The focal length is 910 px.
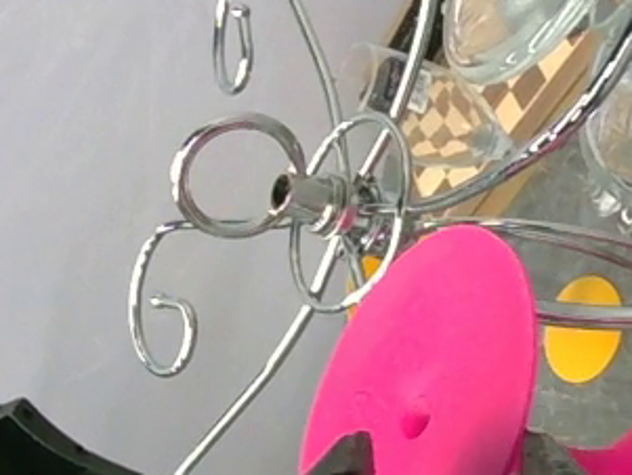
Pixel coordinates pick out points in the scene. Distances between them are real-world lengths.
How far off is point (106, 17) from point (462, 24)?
2.367 ft

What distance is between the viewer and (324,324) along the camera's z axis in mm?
950

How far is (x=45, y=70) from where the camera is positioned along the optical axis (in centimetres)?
84.3

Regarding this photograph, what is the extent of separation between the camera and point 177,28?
0.891m

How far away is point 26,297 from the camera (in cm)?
84.1

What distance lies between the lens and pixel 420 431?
0.160m

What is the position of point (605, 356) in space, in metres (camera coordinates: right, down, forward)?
(0.192, 0.078, 0.576)

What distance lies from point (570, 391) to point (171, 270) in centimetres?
43.5

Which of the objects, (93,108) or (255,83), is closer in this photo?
(93,108)

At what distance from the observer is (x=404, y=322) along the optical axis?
17.9 cm

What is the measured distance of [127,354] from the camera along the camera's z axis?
88.2cm

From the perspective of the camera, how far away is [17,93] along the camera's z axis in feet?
2.735

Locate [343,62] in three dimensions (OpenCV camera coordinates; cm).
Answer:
(3.4, -17.8, 97.1)

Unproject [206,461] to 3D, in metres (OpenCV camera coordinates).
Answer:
(-0.107, 0.227, 0.923)

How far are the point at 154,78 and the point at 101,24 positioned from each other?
62 mm

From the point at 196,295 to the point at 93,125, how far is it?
181 mm

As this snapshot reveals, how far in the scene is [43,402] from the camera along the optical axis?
33.46 inches

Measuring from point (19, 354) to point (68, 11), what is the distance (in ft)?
0.987

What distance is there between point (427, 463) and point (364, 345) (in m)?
0.040
